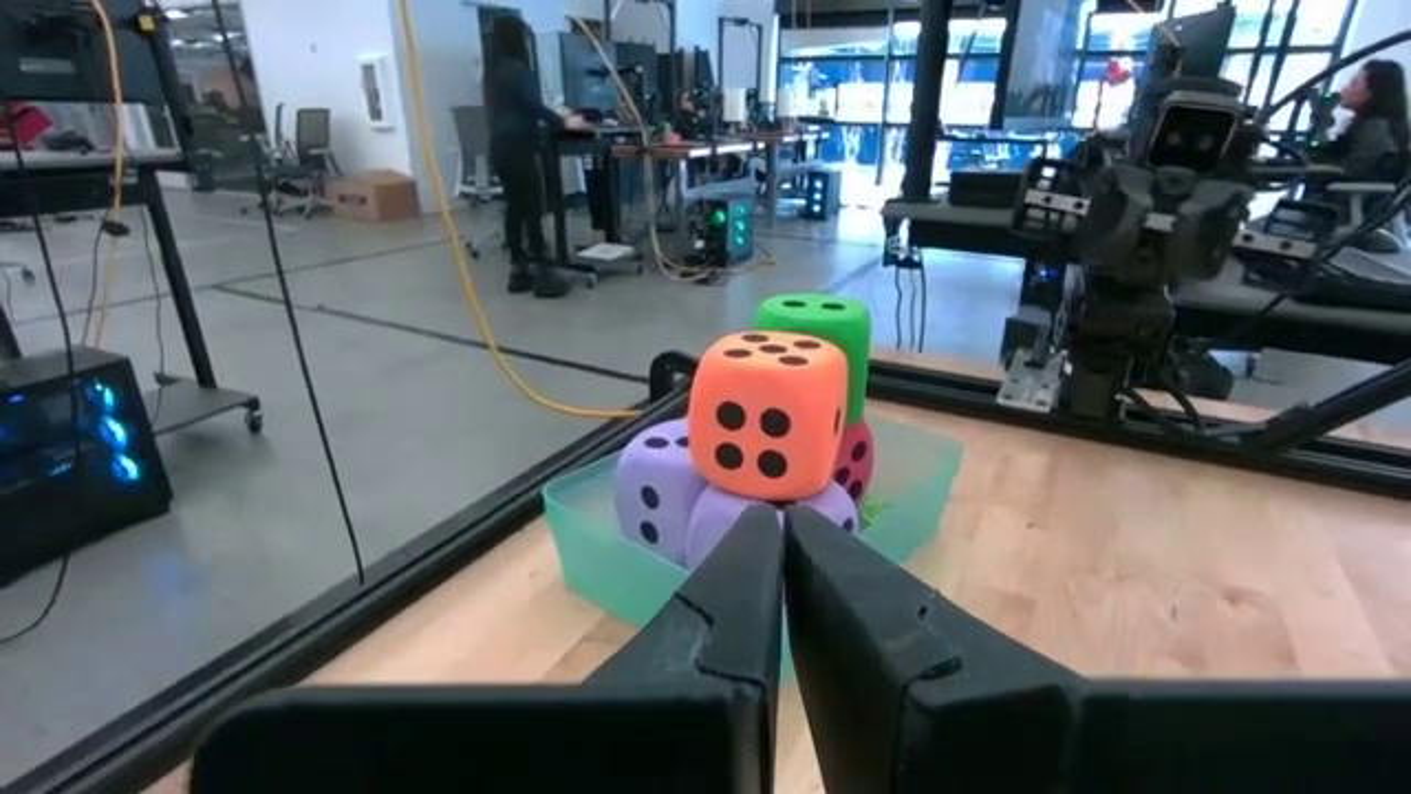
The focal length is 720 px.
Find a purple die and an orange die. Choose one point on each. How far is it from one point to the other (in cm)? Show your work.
Purple die: pixel (658, 486), depth ≈ 45.8 cm
Orange die: pixel (772, 376), depth ≈ 38.8 cm
Offset in the image plane ≈ 9.6 cm
Depth offset = 45.8 - 38.8 = 7.0 cm
Straight-line distance = sqrt(offset in the image plane^2 + depth offset^2) = sqrt(9.6^2 + 7.0^2) = 11.9 cm
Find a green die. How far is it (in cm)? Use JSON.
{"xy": [830, 318], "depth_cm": 47.1}
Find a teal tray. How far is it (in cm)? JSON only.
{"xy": [620, 574], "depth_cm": 42.4}
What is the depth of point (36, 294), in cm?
310.6
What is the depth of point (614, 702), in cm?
3.5
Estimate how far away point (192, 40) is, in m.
4.709
